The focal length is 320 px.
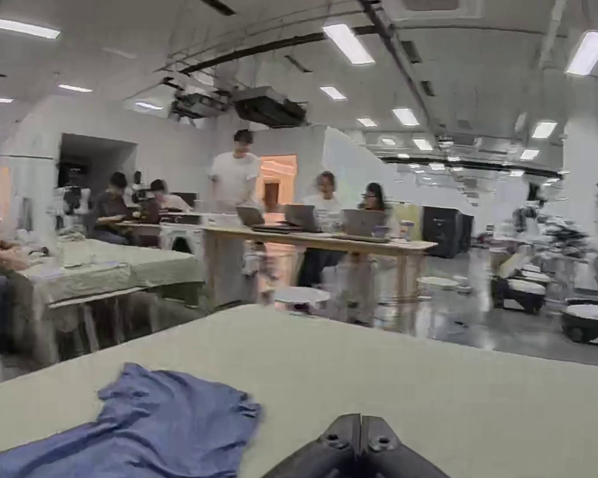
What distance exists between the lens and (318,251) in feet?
9.29

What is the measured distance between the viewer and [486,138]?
7.52m

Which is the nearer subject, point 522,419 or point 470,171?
point 522,419

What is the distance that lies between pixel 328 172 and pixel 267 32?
434.2 centimetres

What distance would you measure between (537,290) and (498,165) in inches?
226.69

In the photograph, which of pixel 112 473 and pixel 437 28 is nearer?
pixel 112 473

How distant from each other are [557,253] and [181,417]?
3948 millimetres

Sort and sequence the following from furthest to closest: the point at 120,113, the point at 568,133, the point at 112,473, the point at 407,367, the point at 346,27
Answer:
the point at 120,113, the point at 568,133, the point at 346,27, the point at 407,367, the point at 112,473

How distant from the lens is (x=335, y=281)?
3.07m

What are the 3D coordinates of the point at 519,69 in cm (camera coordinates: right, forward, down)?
(462.5, 545.1, -403.1)

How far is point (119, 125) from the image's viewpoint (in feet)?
20.31

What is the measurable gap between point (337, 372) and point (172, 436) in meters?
0.45

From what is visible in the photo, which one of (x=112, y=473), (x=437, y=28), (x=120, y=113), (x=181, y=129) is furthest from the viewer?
(x=181, y=129)

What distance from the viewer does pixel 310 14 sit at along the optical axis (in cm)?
495.9

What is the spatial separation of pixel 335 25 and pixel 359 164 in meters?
5.17

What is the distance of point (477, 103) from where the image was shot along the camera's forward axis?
7504 millimetres

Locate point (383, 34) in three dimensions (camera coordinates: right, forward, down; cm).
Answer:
(104.0, 392.6, -294.0)

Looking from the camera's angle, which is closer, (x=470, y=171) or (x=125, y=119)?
(x=125, y=119)

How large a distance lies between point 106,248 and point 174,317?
764 millimetres

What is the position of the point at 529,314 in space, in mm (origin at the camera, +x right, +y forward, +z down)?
(2539, 2878, 803)

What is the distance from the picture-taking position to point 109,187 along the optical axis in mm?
3549

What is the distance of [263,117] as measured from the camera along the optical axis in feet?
23.93

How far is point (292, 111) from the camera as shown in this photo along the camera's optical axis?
23.397 ft
